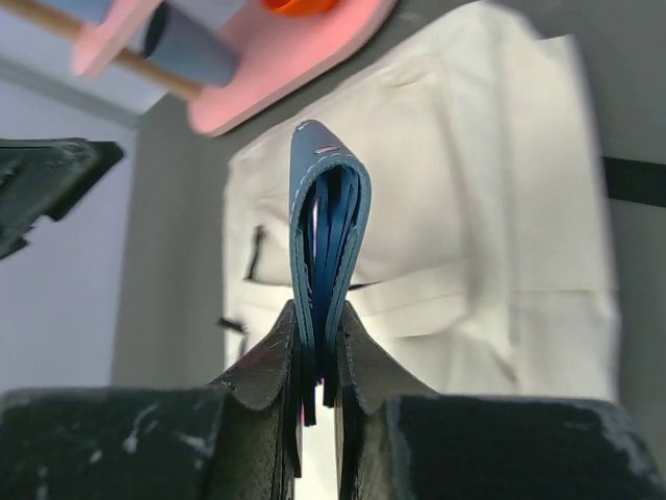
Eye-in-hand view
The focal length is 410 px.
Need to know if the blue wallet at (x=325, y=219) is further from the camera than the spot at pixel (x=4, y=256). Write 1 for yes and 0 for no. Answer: 0
